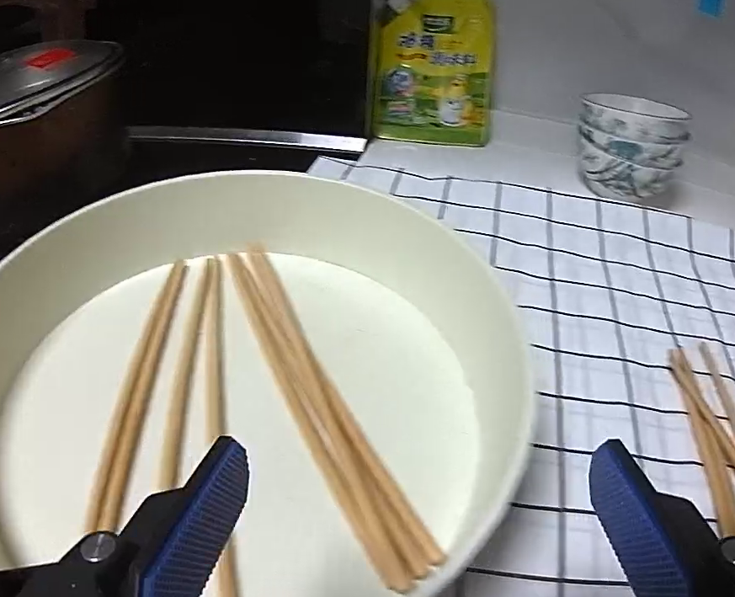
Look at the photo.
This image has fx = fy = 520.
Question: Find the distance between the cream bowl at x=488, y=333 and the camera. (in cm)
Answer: Depth: 24.3 cm.

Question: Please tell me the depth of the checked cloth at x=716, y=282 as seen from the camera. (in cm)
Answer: 37.7 cm or so.

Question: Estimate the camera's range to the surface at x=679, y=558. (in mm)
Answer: It's about 66 mm away.

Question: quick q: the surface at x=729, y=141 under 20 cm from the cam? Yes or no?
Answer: no

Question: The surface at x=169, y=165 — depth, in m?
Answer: Maybe 0.526 m.

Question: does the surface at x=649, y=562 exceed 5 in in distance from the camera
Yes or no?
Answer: no

